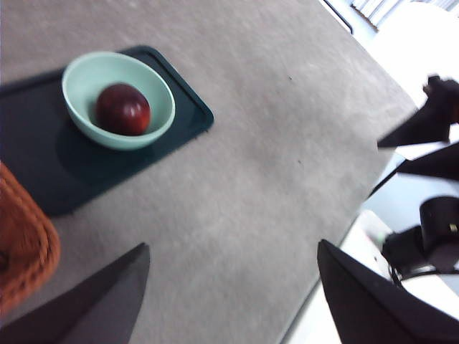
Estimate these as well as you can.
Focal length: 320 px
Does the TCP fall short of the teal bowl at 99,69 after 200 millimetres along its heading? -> yep
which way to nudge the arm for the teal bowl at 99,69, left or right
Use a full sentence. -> To center on the teal bowl at 99,69, the arm must translate left.
